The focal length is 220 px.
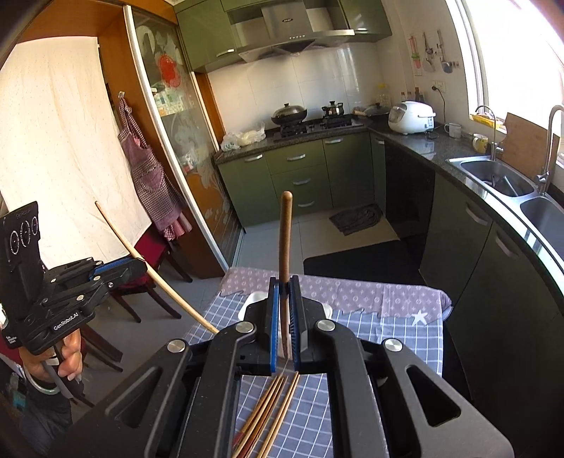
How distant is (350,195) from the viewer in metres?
1.87

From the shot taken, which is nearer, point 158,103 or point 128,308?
point 158,103

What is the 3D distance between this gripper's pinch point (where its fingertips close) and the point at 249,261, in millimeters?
1707

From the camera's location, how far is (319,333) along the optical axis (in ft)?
0.25

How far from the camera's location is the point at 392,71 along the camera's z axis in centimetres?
140.1

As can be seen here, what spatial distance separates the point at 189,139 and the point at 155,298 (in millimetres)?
1146

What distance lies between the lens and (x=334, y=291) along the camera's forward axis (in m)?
0.51

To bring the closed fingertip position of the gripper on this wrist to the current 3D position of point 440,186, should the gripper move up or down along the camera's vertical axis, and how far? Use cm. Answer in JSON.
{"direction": "up", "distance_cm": 24.5}

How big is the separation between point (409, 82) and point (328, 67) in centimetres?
79.3

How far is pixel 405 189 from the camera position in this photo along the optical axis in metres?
1.16

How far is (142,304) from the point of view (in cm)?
164.5

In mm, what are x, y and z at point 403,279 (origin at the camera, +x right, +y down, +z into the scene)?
(800, 303, 1229)

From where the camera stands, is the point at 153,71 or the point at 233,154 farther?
the point at 233,154

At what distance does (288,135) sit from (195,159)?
0.79 metres

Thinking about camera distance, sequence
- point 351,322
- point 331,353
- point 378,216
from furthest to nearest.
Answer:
point 378,216, point 351,322, point 331,353

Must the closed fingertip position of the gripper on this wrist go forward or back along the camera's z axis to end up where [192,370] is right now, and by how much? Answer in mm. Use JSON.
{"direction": "back", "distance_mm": 64}

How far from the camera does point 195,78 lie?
56.24 inches

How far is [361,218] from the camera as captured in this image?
1.85m

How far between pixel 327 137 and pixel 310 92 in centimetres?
66.9

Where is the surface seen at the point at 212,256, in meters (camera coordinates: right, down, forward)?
(-0.504, 0.179, 1.555)

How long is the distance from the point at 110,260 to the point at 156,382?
3.852 feet

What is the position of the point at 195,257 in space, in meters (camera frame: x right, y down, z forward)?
(-0.650, 0.194, 1.581)

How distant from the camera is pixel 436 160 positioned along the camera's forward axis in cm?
77.2

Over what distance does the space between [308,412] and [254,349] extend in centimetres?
36.7

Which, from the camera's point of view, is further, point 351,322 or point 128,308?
point 128,308

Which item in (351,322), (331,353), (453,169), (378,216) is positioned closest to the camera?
(331,353)

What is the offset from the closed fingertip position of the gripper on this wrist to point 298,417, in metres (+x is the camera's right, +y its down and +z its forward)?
(0.033, 0.303, 0.161)
